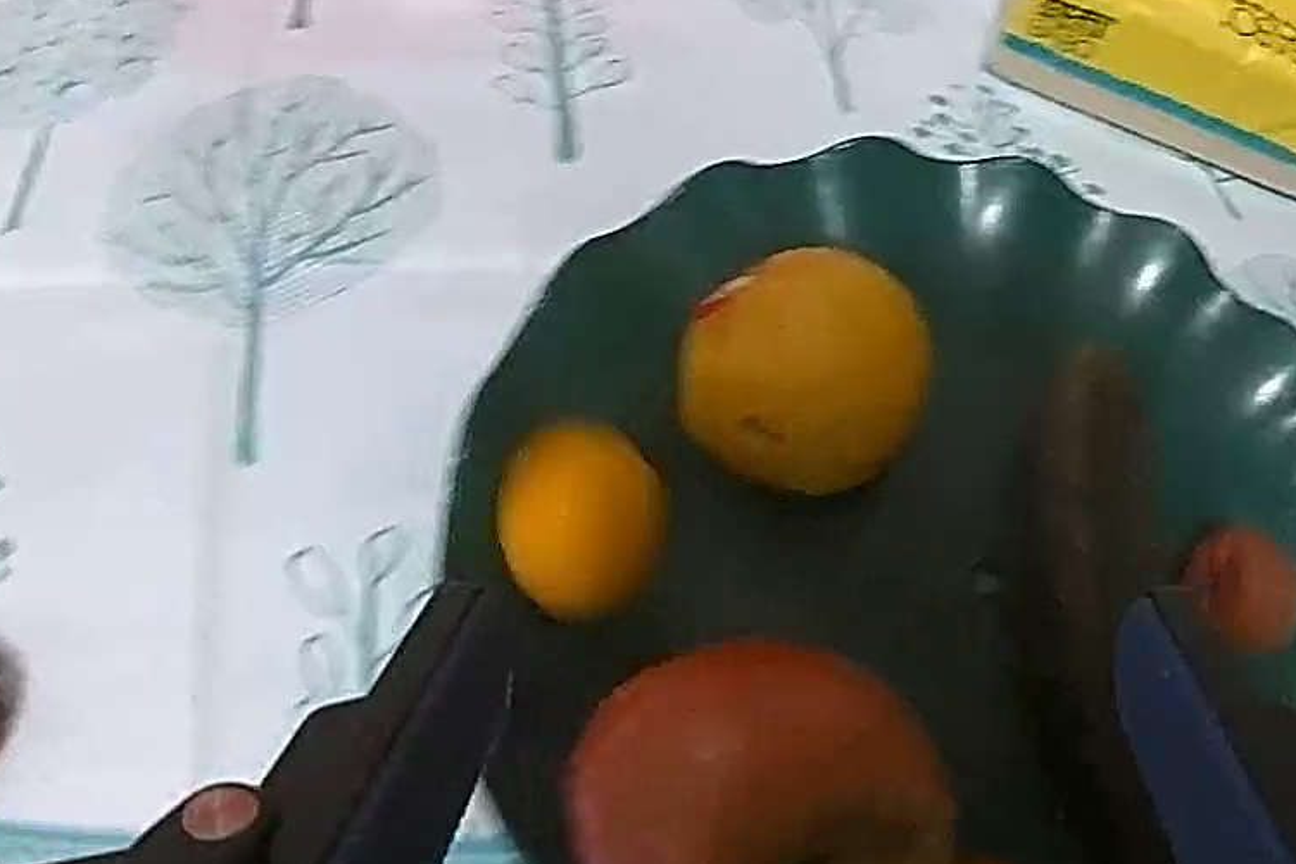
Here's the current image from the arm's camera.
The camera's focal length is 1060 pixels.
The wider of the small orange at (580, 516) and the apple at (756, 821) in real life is the apple.
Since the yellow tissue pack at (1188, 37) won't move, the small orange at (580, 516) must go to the right in the image to meet it.
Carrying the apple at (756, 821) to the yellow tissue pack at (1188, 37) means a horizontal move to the right in the frame.
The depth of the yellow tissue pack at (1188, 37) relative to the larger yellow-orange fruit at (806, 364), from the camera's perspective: farther.
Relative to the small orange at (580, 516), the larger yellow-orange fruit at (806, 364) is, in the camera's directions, 0.04 metres to the right, 0.03 metres up and 0.02 metres forward.
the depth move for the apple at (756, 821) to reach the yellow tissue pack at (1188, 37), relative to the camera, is farther
